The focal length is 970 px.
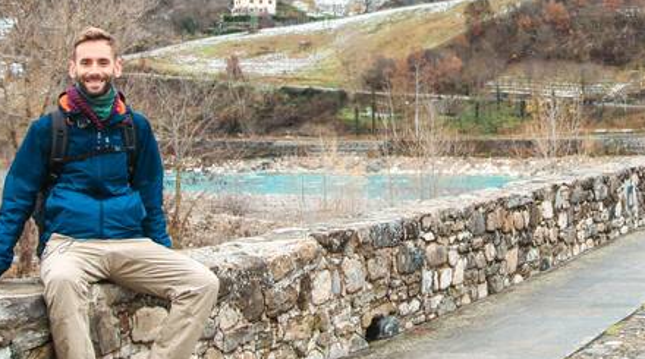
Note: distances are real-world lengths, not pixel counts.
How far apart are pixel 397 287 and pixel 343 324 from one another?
0.82 meters

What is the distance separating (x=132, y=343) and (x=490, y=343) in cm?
284

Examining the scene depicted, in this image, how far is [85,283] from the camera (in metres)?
4.37

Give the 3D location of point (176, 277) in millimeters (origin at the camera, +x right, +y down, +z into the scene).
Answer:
(-704, 475, 4712)

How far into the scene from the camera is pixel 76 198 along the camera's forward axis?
4672 mm

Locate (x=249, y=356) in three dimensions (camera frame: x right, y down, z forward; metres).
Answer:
(-0.42, 1.02, 5.56)

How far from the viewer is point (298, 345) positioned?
19.7 feet

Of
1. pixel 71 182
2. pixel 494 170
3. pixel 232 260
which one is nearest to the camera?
pixel 71 182

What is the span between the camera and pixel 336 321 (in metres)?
6.43

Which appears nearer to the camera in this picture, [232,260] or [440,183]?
[232,260]

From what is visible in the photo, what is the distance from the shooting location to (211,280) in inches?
186

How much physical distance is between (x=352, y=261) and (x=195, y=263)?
1.99 meters

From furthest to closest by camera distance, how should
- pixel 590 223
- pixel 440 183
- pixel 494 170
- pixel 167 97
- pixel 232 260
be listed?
pixel 494 170 > pixel 440 183 > pixel 167 97 > pixel 590 223 > pixel 232 260

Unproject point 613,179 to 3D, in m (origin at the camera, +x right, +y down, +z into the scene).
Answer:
(3.58, 0.00, 11.83)

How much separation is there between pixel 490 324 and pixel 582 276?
238 centimetres

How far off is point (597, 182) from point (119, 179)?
7.70 meters

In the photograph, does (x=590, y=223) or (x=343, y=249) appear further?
(x=590, y=223)

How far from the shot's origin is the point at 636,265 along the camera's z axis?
386 inches

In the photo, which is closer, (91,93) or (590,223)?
(91,93)

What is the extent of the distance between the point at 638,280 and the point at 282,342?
4.40 metres

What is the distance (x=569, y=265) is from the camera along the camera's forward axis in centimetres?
1000

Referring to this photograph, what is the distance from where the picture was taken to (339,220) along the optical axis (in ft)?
24.4

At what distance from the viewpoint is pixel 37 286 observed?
450 cm
